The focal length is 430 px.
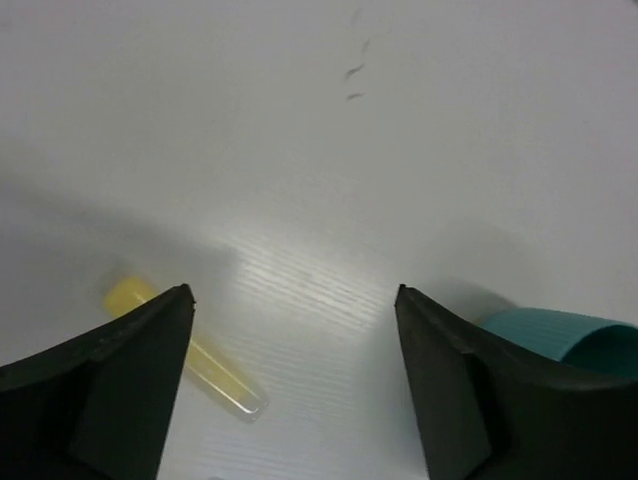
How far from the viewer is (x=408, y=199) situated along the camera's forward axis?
31.3 cm

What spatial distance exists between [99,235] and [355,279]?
16.4 cm

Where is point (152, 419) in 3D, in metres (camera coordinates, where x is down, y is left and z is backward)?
(0.048, 0.044, -0.111)

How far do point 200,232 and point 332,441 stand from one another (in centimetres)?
16.7

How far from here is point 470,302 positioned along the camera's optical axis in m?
0.335

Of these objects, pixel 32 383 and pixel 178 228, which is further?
pixel 178 228

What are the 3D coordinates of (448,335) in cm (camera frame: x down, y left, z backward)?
(2.2, -2.9, -9.7)

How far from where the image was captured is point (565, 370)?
76mm

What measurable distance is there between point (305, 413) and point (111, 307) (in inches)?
5.56

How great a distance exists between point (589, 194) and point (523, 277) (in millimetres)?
108

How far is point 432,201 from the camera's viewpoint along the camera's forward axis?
0.321 m

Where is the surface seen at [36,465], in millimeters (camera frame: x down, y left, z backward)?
(35, 44, -65)

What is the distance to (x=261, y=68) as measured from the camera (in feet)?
0.891

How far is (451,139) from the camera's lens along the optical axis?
328mm

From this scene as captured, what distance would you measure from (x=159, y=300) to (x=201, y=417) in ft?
0.527

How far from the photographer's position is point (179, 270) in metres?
0.253

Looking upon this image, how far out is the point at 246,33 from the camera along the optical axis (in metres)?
0.268

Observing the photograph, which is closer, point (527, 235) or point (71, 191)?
point (71, 191)

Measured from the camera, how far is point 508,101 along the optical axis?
349 millimetres

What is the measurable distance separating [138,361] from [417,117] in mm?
272

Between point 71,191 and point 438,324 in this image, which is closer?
point 438,324

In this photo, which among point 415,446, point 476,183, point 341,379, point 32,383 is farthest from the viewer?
point 476,183

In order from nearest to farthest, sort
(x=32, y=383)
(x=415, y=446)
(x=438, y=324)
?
(x=32, y=383), (x=438, y=324), (x=415, y=446)
